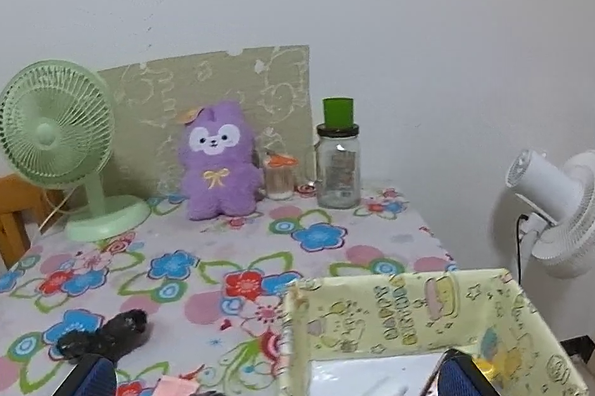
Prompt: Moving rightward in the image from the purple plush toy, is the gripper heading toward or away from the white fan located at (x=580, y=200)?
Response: toward

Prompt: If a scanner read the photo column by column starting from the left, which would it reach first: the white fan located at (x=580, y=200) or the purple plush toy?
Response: the purple plush toy

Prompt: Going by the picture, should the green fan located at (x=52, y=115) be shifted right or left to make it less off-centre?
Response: right

